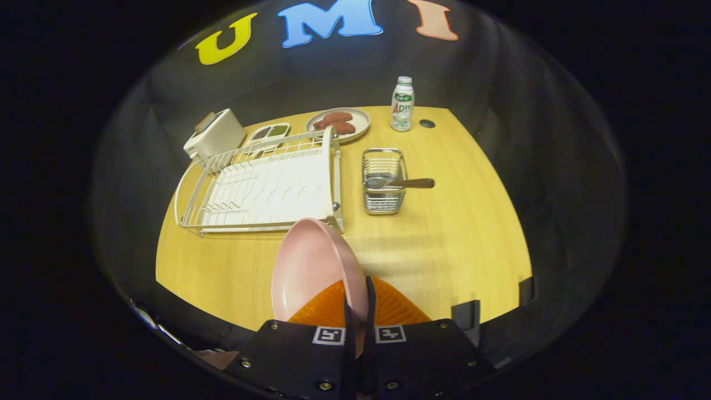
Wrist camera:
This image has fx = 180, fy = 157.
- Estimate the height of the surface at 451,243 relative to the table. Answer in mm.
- 0 millimetres
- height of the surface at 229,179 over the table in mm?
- 17 millimetres
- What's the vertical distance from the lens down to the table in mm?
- 303 millimetres
